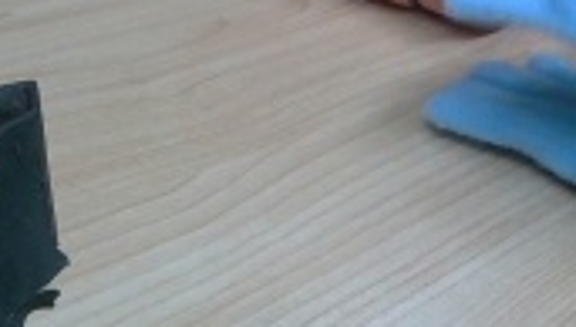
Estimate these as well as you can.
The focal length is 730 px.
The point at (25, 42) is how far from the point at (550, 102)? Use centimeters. 20.7 cm
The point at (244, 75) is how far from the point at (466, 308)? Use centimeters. 13.5 cm
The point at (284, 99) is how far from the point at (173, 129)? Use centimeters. 4.2 cm
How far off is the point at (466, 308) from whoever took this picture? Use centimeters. 18.2 cm
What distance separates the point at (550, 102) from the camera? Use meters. 0.253 m
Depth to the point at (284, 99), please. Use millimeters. 264 mm
